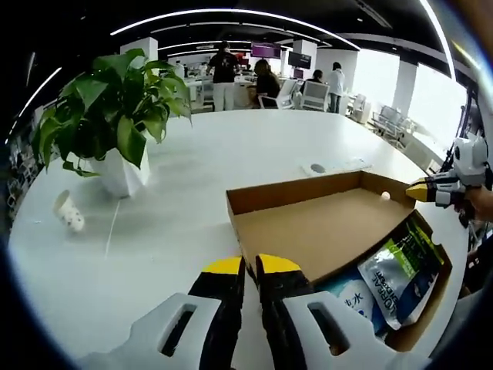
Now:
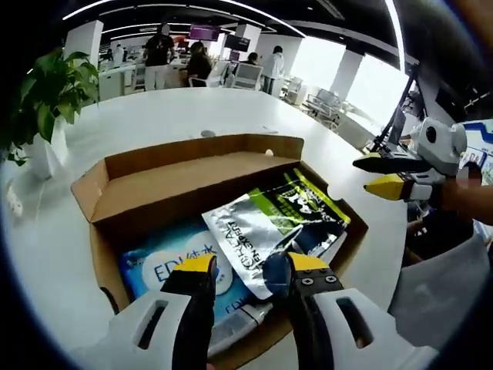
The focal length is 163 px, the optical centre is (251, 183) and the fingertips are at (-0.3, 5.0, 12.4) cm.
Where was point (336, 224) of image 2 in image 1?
[436, 266]
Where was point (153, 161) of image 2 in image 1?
[279, 199]
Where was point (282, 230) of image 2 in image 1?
[409, 276]
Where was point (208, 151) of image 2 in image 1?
[330, 190]
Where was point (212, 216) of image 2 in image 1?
[365, 268]
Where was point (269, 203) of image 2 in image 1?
[401, 252]
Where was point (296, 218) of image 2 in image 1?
[416, 264]
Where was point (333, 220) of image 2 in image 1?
[434, 263]
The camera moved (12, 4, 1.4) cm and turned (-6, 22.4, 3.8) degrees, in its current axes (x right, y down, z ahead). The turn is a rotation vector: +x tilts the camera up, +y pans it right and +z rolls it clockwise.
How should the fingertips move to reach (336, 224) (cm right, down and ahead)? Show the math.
Match in image 1: (436, 266)
Lens distortion: too large to triangulate
Estimated depth ~ 18.6 cm
Right of the camera ~ 11.0 cm
Down from the camera ~ 5.3 cm
From the fingertips = (right, down, depth) - fingertips = (11.0, 5.3, 18.6) - (-0.3, 5.0, 12.4) = (11.3, 0.3, 6.2) cm
Would closing now pinch that exact spot? no
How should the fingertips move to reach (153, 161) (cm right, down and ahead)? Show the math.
Match in image 1: (279, 199)
Lens distortion: too large to triangulate
Estimated depth ~ 24.8 cm
Right of the camera ~ -17.3 cm
Down from the camera ~ -3.9 cm
From the fingertips = (right, down, depth) - fingertips = (-17.3, -3.9, 24.8) - (-0.3, 5.0, 12.4) = (-17.0, -8.9, 12.4) cm
Would closing now pinch that exact spot? no
